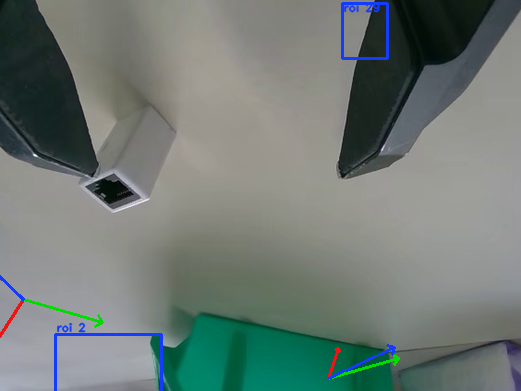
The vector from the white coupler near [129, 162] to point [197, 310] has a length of 17.3 centimeters.
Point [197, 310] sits 26.3 centimeters from the camera.
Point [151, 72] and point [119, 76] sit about 1.3 centimeters from each other.
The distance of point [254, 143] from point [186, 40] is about 4.7 centimeters.
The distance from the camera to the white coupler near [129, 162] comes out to 11.9 centimeters.
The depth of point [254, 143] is 14.6 centimeters.
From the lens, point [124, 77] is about 13.1 centimeters away.
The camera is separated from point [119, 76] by 13.0 centimeters.
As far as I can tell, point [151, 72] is 12.8 centimeters from the camera.
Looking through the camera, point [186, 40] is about 11.8 centimeters away.
